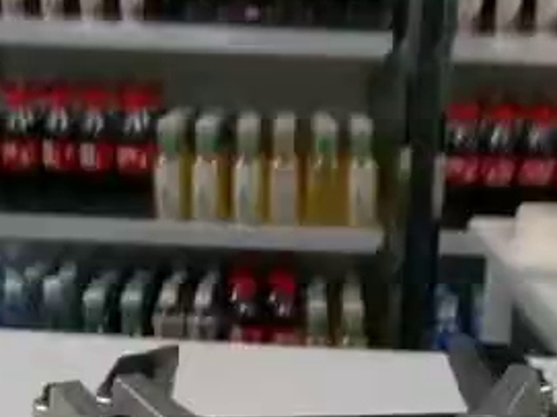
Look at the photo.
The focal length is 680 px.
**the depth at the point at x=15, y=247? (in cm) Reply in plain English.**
The depth of the point at x=15, y=247 is 156.9cm.

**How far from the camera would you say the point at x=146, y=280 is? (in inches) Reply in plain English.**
The estimated depth of the point at x=146, y=280 from the camera is 56.3in.

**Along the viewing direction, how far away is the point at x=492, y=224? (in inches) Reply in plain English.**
Seen from the camera, the point at x=492, y=224 lies at a depth of 42.4in.

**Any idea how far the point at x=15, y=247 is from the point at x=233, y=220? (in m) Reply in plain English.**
The 3D distance between the point at x=15, y=247 and the point at x=233, y=220 comes to 0.588m.

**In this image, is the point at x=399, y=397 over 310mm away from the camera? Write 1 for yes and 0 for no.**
1

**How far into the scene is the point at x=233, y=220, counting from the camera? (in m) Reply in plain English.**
The camera is separated from the point at x=233, y=220 by 1.291m.

